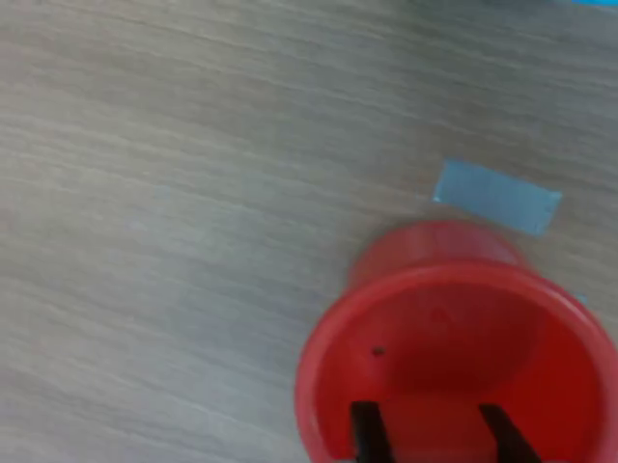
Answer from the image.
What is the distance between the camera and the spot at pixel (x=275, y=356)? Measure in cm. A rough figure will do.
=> 26 centimetres, roughly.
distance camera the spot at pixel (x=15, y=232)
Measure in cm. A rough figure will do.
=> Estimated at 26 centimetres.
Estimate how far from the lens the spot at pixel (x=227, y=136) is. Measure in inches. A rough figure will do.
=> Close to 9 inches.
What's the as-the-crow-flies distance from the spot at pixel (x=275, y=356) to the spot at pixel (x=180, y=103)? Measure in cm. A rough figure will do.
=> ~12 centimetres
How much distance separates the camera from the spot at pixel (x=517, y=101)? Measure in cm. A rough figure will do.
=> 21 centimetres from the camera.
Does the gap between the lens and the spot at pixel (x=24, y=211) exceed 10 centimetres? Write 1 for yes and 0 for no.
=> 1
